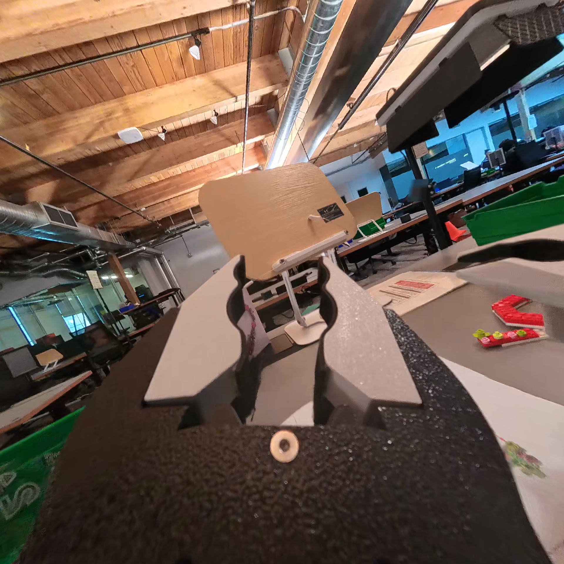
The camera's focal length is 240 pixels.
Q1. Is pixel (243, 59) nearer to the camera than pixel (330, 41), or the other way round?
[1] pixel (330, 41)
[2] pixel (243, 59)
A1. [1] pixel (330, 41)

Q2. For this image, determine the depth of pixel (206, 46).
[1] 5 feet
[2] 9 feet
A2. [2] 9 feet

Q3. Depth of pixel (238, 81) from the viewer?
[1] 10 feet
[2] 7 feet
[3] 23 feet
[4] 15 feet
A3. [1] 10 feet

